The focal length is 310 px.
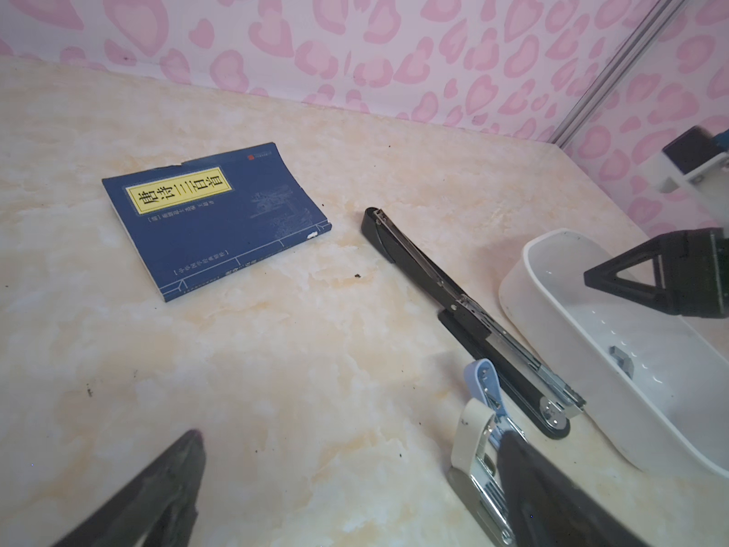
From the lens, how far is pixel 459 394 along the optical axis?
11.47 inches

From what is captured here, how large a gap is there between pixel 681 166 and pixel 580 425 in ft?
0.775

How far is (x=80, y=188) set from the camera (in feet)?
0.927

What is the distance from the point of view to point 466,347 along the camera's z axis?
324 mm

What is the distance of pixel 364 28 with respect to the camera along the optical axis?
0.497 meters

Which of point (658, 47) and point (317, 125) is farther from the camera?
point (658, 47)

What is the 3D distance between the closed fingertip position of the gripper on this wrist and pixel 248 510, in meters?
0.150

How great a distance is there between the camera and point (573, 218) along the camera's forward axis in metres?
0.581

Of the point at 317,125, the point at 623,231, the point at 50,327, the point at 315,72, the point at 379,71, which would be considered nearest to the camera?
the point at 50,327

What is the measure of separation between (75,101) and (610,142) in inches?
39.27

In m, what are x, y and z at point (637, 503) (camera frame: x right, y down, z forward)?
(0.243, 0.191, 0.287)

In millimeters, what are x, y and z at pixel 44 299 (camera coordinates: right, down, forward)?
(-243, 18, 219)

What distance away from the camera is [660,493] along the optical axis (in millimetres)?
301

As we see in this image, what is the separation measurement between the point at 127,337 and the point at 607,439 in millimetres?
442

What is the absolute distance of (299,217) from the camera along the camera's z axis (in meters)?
0.342

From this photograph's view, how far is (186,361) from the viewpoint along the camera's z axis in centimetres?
22.9

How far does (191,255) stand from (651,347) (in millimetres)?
514

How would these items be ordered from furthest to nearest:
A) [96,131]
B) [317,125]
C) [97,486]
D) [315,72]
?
[315,72], [317,125], [96,131], [97,486]

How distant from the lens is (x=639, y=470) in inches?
12.10

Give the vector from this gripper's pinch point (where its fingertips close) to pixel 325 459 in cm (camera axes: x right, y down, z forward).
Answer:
(-2.3, 7.7, 12.9)

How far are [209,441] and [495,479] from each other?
21.3cm

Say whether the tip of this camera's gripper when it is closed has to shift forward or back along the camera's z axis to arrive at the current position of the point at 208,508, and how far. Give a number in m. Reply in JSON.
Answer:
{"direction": "forward", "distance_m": 0.091}

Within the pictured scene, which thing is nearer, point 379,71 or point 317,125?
point 317,125

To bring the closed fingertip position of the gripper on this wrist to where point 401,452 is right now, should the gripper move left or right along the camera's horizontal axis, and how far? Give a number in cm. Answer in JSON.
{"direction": "right", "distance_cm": 3.4}

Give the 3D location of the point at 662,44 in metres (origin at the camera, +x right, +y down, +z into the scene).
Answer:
(0.598, -0.430, 0.648)

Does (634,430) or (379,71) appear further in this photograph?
(379,71)

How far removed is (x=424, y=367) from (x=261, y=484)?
16.5cm
